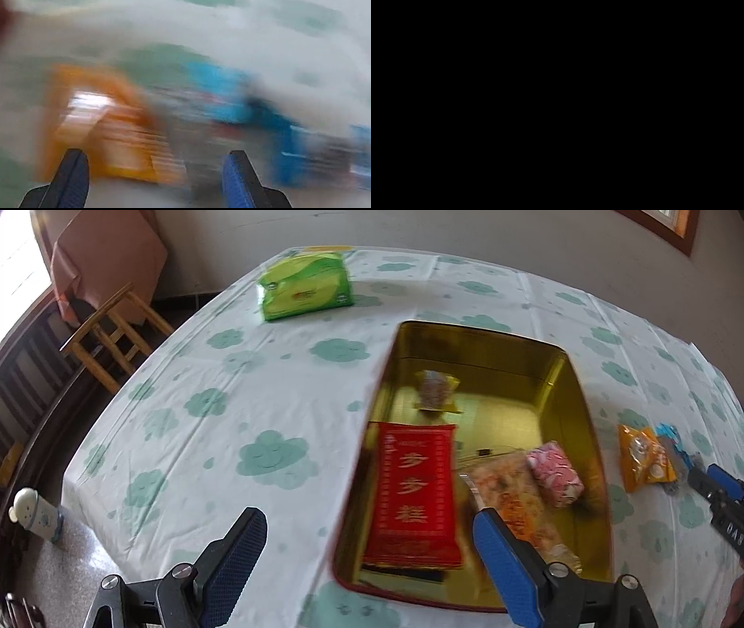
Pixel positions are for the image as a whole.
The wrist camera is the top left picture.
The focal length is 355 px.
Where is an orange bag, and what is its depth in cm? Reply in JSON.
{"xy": [106, 126], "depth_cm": 16.7}
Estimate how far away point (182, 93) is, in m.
0.181
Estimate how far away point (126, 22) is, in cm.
25.8
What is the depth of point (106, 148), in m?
0.170
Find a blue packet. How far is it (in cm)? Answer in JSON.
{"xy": [296, 136], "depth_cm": 17.8}
